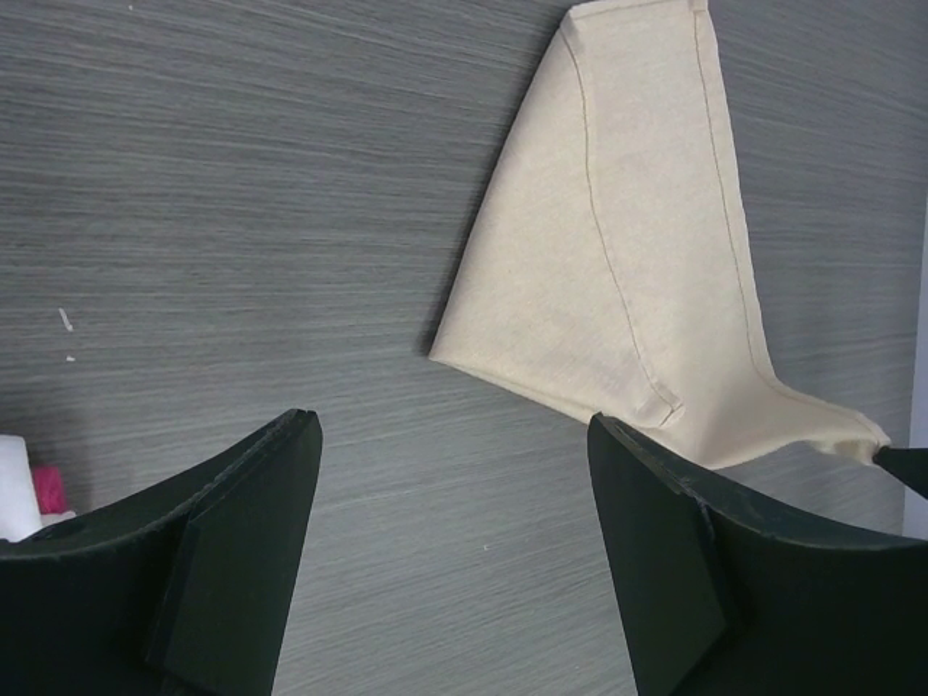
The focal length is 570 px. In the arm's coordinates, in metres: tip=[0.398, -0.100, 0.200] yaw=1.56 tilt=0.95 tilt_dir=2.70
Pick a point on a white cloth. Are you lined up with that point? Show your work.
White cloth: pixel (603, 296)
Spot straight below the gripper: (285, 372)
Offset right in the image ≈ 0.227 m
Offset up in the image ≈ 0.046 m
Image right, in the arm's axes = (cos(yaw), sin(yaw)) = (cos(1.56), sin(1.56)) = (0.011, 1.000)
Image up, in the arm's axes = (-sin(yaw), cos(yaw)) = (-1.000, 0.011)
Move = offset right × image right + offset up × image up = 0.227 × (0.011, 1.000) + 0.046 × (-1.000, 0.011) = (-0.044, 0.228) m
New position = tip + move = (0.398, -0.100) + (-0.044, 0.228) = (0.354, 0.128) m
Distance to move = √((-0.044)² + 0.228²) = 0.232 m
Lined up (within 0.02 m)? 0.232 ≥ 0.02, so no
